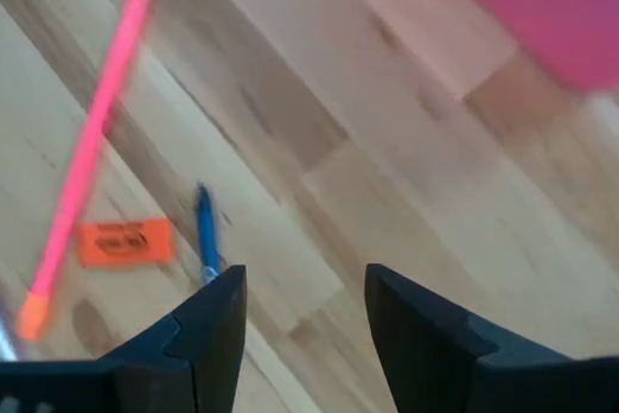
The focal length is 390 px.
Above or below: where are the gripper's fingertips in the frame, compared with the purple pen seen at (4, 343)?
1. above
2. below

1. above

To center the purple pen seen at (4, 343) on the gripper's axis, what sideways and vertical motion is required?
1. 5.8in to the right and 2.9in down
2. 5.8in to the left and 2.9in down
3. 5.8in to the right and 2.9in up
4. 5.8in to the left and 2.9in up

2. 5.8in to the left and 2.9in down

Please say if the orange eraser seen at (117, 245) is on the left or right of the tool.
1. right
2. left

2. left

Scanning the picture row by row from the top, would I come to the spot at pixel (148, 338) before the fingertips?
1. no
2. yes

1. no

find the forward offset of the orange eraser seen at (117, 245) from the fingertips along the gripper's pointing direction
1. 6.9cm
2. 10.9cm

1. 6.9cm

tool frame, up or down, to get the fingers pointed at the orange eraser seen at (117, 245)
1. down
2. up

1. down

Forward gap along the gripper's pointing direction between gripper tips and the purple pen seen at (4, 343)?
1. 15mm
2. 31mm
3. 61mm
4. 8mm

3. 61mm

